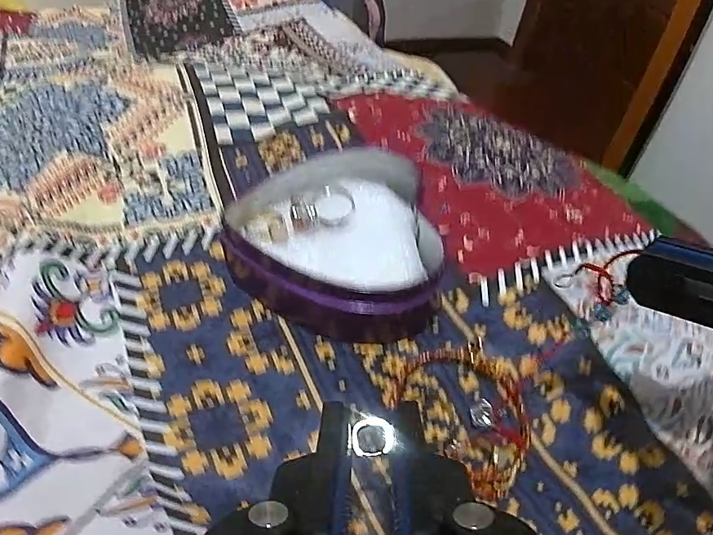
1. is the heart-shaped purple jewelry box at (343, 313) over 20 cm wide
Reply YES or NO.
NO
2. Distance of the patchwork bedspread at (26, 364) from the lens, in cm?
~15.9 cm
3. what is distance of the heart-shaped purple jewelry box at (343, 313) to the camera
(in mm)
~196 mm
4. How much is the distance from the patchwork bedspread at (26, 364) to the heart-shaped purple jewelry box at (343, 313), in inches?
~5.1 in
